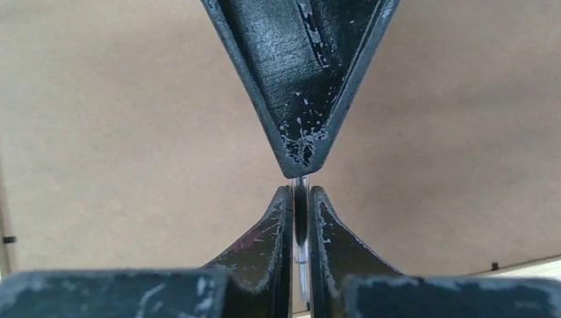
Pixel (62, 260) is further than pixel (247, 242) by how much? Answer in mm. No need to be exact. 177 millimeters
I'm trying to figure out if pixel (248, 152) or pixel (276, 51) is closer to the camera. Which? pixel (276, 51)
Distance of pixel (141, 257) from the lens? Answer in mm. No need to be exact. 263 millimeters
